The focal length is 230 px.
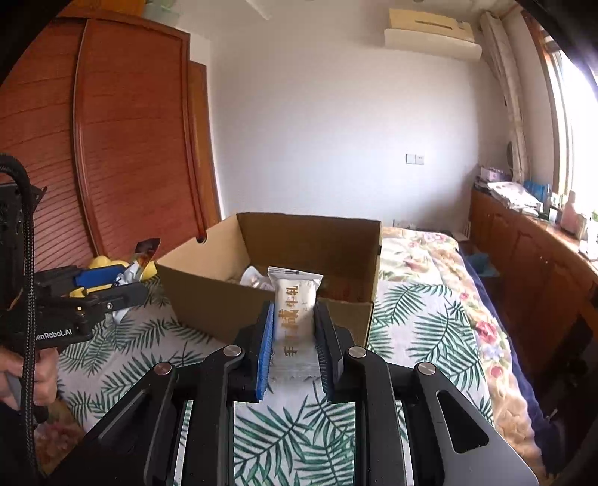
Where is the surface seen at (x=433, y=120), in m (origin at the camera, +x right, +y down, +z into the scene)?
(1.178, -1.062, 1.436)

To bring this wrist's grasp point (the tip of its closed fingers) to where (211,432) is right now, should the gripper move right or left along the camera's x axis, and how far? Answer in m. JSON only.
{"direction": "left", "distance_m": 0.020}

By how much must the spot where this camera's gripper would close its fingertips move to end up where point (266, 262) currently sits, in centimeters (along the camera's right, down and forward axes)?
(-5.7, -0.5, 37.2)

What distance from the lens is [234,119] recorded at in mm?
1929

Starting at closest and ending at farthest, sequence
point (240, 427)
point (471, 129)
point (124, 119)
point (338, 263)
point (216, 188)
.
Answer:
point (240, 427) < point (338, 263) < point (124, 119) < point (471, 129) < point (216, 188)

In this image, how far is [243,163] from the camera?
210.7 centimetres

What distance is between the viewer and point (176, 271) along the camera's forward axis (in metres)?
0.271

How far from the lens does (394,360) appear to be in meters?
0.253

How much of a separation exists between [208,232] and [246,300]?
211 millimetres

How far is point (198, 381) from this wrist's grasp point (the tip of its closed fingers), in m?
0.078

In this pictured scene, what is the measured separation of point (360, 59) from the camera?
1.389 m

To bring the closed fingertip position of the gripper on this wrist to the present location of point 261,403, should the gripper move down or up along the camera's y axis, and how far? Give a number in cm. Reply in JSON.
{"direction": "down", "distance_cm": 14.2}

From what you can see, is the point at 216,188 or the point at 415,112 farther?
the point at 216,188

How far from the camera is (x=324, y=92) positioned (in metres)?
1.617

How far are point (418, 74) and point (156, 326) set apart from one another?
225.3 centimetres

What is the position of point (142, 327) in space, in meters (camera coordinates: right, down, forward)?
(-0.266, 0.142, 0.329)

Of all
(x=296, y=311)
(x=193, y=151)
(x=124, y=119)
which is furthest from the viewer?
(x=193, y=151)

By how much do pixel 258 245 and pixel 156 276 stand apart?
268 millimetres

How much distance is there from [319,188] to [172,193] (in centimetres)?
130.2

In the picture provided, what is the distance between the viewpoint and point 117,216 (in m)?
0.762

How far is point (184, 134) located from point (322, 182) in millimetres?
1262

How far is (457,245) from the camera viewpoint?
1.046 metres

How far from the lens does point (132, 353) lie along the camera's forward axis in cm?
27.2

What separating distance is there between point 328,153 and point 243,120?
2.882ft

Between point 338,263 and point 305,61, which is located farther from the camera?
point 305,61

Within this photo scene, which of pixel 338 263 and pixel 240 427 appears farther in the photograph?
pixel 338 263

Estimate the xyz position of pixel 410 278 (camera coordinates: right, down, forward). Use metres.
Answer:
(0.480, 0.127, 0.847)
